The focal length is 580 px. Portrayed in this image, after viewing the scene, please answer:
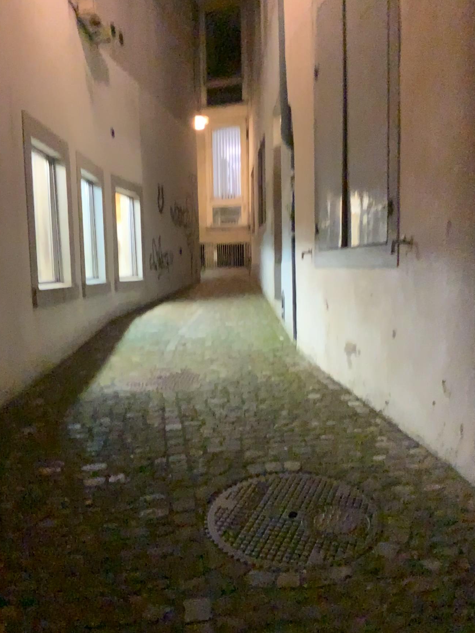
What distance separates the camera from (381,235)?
10.9ft

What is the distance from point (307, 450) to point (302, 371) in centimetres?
157

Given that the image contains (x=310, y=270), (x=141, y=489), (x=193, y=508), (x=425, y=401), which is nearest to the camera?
(x=193, y=508)

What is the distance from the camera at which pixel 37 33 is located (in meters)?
4.50

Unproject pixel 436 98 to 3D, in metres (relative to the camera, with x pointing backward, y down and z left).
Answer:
(-2.64, -0.99, -0.91)

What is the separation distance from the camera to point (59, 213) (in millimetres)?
4818

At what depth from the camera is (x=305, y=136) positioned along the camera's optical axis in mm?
4754

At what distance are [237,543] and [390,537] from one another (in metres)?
0.58

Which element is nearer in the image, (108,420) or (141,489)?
(141,489)

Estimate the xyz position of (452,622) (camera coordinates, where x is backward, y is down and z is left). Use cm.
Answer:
(-172, 91, -64)

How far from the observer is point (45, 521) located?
2.36 meters

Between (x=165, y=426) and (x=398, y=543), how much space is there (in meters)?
1.61

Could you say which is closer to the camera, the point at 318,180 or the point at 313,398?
the point at 313,398

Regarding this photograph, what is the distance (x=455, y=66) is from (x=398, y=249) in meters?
0.97

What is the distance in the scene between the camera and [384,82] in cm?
317

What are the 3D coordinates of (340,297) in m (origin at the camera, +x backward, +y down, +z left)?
(-4.04, -0.13, -0.72)

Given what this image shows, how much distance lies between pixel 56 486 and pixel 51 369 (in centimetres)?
215

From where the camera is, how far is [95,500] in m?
2.54

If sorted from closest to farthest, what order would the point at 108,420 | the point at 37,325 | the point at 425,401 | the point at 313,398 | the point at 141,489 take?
the point at 141,489 < the point at 425,401 < the point at 108,420 < the point at 313,398 < the point at 37,325

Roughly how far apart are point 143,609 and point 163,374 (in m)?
2.70

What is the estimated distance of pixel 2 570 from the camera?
2.05 metres

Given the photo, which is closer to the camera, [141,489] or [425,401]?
[141,489]

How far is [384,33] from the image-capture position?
10.3 feet
